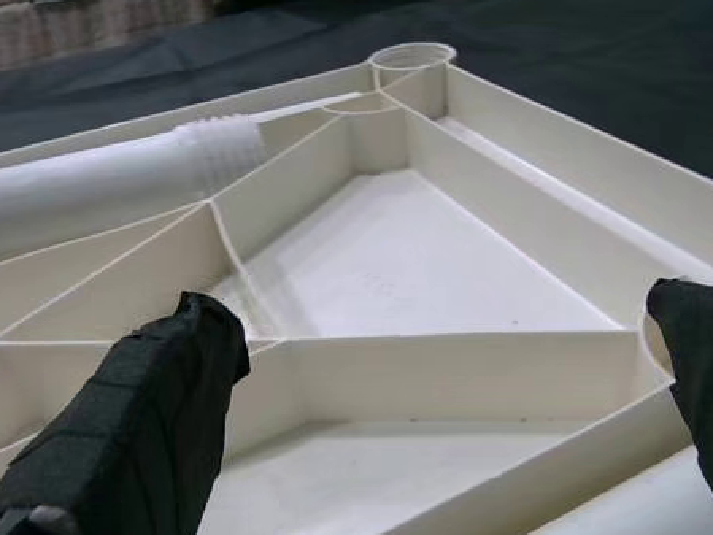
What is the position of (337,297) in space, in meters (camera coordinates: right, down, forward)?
(-0.007, 0.011, 0.249)

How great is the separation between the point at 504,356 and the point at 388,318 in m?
0.060

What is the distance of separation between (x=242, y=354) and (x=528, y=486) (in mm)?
76

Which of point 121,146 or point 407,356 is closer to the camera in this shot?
point 407,356

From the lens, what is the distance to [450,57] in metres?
0.377

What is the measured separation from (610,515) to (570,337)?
0.177 ft

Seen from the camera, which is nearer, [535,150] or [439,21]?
[535,150]

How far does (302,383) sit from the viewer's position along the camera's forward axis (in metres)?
0.192

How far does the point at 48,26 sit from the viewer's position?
3.005 feet

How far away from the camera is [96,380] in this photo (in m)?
0.075

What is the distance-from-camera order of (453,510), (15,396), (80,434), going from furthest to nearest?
(15,396), (453,510), (80,434)

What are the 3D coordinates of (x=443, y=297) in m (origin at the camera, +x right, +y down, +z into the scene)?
(0.033, 0.011, 0.239)

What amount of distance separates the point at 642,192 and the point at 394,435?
0.463 ft

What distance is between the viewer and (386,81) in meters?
0.381

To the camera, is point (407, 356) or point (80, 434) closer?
point (80, 434)

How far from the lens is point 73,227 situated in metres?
0.276

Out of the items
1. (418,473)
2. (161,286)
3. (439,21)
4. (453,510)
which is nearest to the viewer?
(453,510)

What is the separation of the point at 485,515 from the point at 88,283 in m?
0.170

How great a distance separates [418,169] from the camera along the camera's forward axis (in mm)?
326

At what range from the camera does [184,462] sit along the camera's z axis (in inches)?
3.22

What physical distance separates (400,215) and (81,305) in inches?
5.38

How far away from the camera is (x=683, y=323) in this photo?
0.090 metres

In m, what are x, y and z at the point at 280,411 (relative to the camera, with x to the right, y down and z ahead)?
(-0.022, 0.042, 0.194)
